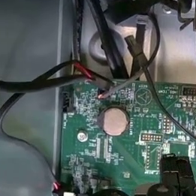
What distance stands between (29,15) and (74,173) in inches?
4.83

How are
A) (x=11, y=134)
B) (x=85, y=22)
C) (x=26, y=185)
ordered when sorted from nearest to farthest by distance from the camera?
1. (x=11, y=134)
2. (x=26, y=185)
3. (x=85, y=22)

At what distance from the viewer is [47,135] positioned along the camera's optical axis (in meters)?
0.21

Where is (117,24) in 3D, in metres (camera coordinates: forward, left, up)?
(0.229, -0.015, 0.058)

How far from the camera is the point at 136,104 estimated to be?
0.22 meters

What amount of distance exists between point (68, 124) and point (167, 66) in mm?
87

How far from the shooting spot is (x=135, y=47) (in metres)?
0.17

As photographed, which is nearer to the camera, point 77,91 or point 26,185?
point 26,185

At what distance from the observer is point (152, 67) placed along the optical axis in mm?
225

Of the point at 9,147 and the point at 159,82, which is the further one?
the point at 159,82

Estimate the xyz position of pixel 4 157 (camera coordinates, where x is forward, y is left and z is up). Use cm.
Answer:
(16.5, 4.7, -3.0)

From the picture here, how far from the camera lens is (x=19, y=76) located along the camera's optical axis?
0.17 metres

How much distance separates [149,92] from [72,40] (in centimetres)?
7.1

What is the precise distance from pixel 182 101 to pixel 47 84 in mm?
102

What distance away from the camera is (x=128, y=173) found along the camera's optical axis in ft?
0.74

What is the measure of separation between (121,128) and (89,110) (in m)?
0.03

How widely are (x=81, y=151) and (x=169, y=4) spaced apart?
126mm

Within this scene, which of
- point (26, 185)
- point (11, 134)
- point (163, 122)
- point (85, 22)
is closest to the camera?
point (11, 134)

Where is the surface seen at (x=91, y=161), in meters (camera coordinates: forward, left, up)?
(0.231, 0.004, -0.047)

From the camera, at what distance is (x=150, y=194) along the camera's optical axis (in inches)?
4.09

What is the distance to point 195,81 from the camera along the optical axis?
0.716ft

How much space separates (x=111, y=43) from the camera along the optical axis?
8.83 inches

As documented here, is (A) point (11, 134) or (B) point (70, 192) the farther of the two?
(B) point (70, 192)
